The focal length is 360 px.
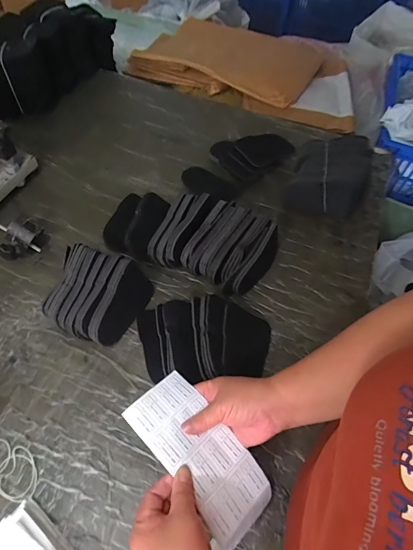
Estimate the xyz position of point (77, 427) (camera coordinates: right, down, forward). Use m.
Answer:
(-0.183, 0.212, 0.514)

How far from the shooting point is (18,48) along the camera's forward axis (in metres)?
0.751

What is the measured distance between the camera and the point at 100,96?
91.3 centimetres

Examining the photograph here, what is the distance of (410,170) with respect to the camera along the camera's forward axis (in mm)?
923

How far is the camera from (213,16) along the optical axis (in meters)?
1.277

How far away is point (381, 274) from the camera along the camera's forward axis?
2.679 ft

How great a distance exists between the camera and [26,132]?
81.4cm

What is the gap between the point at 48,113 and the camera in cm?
85.9

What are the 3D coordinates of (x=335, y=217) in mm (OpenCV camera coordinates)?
(264, -121, 758)

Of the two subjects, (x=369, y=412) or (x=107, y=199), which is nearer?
(x=369, y=412)

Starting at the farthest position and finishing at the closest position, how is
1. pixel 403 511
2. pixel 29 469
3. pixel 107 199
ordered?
pixel 107 199 → pixel 29 469 → pixel 403 511

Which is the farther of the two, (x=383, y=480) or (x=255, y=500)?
(x=255, y=500)

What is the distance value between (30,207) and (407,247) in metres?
0.790

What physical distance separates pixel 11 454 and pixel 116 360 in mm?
182

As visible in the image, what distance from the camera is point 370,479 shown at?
246 millimetres

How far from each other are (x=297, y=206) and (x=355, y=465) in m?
0.578

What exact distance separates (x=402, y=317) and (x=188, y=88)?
2.825ft

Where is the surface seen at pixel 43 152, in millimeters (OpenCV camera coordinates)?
(-374, -282, 798)

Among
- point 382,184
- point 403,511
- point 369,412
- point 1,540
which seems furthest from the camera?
point 382,184

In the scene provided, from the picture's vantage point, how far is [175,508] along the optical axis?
359 mm

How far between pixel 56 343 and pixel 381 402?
480mm

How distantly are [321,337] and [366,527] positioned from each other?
392 millimetres

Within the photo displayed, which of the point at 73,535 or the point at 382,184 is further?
the point at 382,184
